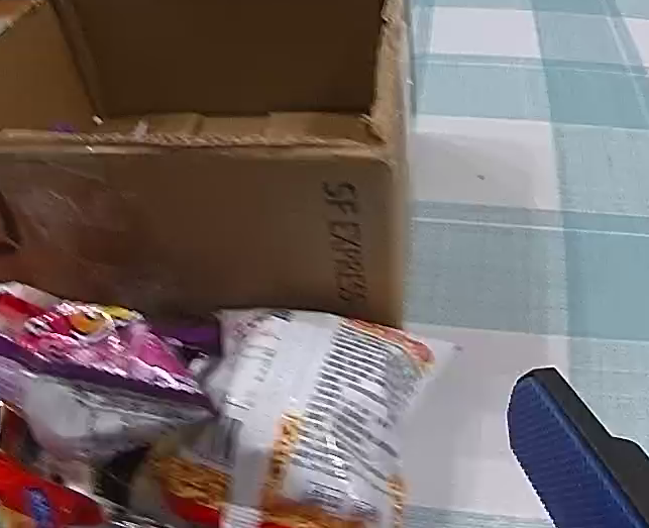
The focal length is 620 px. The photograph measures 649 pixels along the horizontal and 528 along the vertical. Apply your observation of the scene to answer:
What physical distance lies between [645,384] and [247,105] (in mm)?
275

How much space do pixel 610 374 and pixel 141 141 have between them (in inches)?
7.93

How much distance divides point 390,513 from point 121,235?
13.5 centimetres

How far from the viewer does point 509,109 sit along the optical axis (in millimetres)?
368

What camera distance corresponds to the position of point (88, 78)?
371 millimetres

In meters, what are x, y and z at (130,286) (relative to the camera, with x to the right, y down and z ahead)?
(-0.078, 0.010, 0.243)

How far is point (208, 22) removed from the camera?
33.4 centimetres

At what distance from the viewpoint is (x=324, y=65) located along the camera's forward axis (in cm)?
34.2

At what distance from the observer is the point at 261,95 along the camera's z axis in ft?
1.199

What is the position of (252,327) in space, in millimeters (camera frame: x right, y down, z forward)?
(-23, 21, 204)

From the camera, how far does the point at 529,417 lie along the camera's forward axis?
0.104 meters

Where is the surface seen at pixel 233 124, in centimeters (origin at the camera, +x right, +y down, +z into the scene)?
(-5.5, -8.6, 37.2)

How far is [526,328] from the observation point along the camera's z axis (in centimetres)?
25.6

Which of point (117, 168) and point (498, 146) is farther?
point (498, 146)

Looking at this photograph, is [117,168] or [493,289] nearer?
[117,168]

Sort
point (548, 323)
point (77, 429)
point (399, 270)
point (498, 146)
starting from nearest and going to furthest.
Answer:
1. point (77, 429)
2. point (399, 270)
3. point (548, 323)
4. point (498, 146)

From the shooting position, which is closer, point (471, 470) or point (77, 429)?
point (77, 429)

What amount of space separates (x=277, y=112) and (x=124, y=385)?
0.803ft

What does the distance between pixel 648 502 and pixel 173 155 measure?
0.524ft

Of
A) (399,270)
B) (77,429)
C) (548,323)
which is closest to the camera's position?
(77,429)

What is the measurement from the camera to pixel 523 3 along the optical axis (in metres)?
0.475

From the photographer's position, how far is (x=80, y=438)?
170 millimetres

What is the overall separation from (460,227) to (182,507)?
0.188 meters
